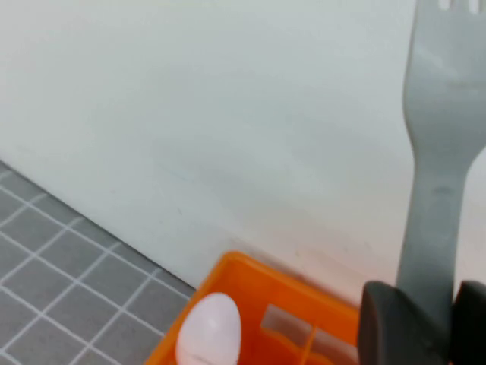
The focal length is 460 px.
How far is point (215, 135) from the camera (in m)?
0.317
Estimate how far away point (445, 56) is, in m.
0.109
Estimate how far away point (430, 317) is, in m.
0.112
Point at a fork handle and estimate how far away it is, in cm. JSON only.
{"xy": [427, 258], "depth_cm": 11.3}
